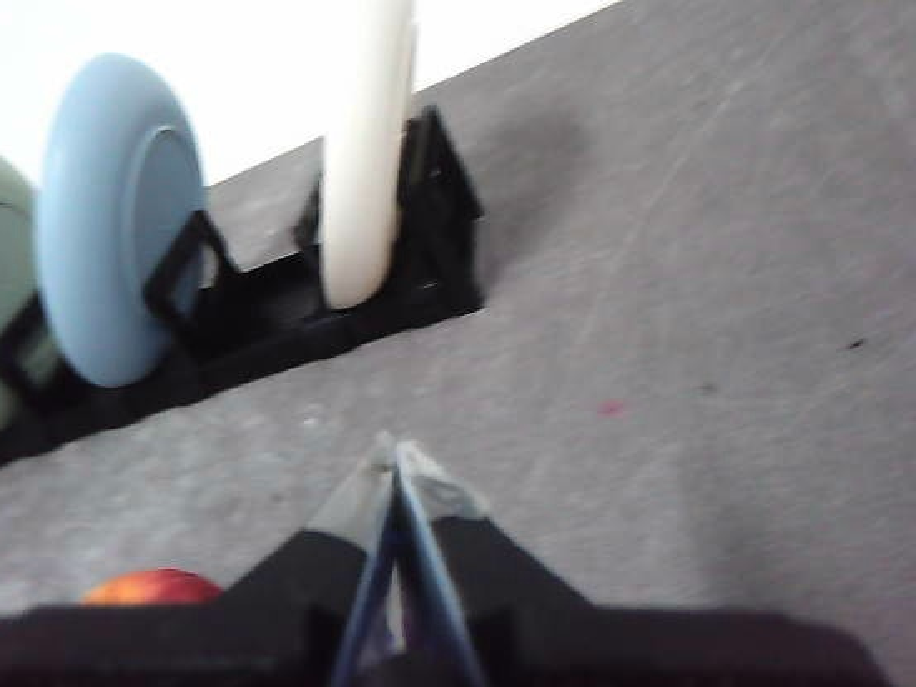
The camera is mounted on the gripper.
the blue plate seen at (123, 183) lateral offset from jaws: left 137 millimeters
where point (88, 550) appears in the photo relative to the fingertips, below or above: below
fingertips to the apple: 144 millimeters
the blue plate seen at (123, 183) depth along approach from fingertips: 263 millimeters
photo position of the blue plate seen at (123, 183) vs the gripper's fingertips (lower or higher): higher
